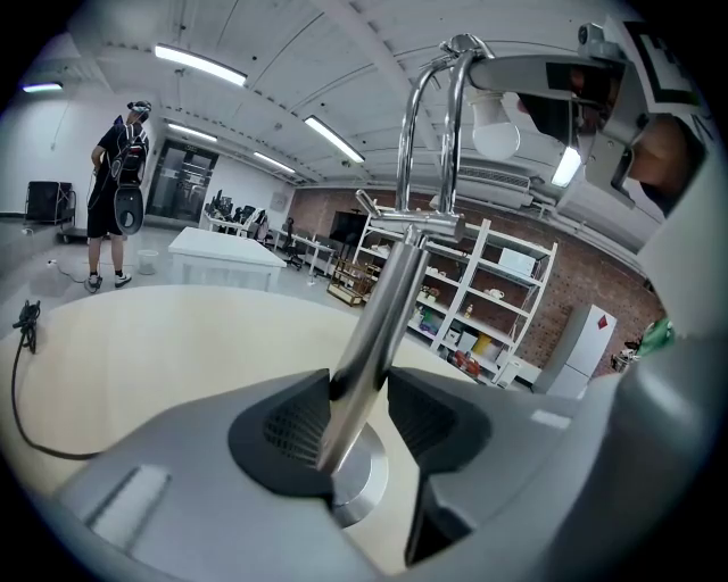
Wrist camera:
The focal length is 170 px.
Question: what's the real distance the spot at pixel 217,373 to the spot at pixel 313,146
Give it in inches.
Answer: 181.1 inches

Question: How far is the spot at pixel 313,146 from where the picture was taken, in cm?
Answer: 320.9 centimetres

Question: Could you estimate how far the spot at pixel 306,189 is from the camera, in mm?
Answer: 5543 millimetres

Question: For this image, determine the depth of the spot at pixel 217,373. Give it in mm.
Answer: 200 millimetres

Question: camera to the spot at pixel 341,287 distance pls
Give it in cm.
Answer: 344.4 centimetres

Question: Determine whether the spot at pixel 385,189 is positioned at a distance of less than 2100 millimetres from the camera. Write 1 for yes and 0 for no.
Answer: 0

